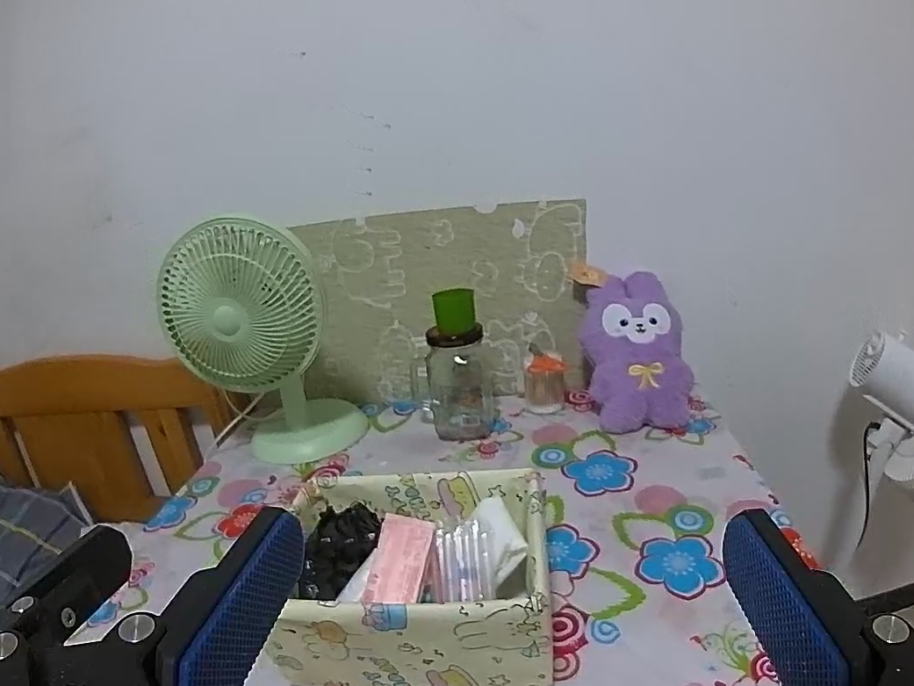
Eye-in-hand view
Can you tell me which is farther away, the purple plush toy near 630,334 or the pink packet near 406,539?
the purple plush toy
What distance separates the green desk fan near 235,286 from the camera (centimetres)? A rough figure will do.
54 cm
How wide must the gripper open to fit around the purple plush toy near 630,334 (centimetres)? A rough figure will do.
12 cm
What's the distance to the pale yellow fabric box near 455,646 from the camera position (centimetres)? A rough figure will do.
30 cm
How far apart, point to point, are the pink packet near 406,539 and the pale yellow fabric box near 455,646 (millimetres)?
90 mm
